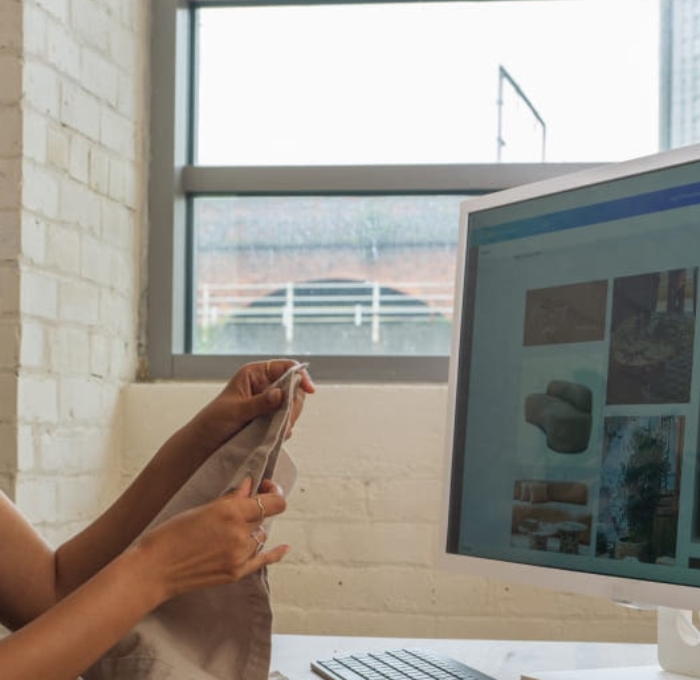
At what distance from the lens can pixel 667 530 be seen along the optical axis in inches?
45.6

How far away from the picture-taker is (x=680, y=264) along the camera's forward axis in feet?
3.88

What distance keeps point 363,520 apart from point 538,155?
2.62 ft

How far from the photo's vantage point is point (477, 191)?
2586mm

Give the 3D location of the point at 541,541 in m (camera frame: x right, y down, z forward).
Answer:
(0.19, 0.20, 1.31)

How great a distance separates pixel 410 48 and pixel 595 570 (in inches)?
65.5

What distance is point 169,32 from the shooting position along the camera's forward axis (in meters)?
2.65

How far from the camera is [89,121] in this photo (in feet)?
7.74

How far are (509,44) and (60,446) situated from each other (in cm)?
120

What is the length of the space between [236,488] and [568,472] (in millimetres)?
344

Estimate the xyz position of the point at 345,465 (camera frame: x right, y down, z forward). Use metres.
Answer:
(-0.01, 0.23, 2.38)

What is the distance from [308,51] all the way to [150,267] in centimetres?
56

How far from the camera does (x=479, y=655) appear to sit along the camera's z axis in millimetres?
1507

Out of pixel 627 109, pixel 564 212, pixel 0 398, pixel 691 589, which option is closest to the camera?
pixel 691 589

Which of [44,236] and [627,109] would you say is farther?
[627,109]

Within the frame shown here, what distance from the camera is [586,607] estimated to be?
2282mm

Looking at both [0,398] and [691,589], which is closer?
[691,589]

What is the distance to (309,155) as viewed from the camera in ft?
8.81

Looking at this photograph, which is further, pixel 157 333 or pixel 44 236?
pixel 157 333

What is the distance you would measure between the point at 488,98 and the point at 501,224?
50.3 inches

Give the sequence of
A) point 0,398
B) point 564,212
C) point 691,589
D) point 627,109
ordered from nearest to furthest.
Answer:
point 691,589
point 564,212
point 0,398
point 627,109

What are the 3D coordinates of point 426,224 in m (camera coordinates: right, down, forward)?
(0.15, -0.23, 2.61)

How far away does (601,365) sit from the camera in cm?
124
